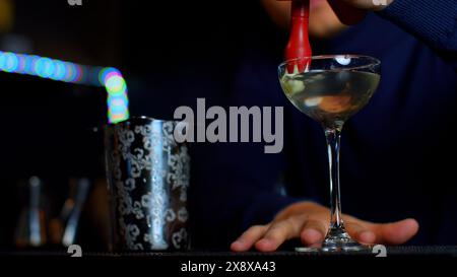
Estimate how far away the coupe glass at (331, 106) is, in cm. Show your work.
Edges: (329, 55), (329, 251)
Real size ≈ 20.8 cm
Size in the image = 251 - 55 = 196 px
Focal length ≈ 610 px
Depth = focal length * real size / size in the image = 610 * 20.8 / 196 = 64.7 cm
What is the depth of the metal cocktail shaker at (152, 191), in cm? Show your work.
Edges: (145, 116), (145, 251)
Real size ≈ 16.0 cm
Size in the image = 251 - 116 = 135 px
Depth = focal length * real size / size in the image = 610 * 16.0 / 135 = 72.3 cm
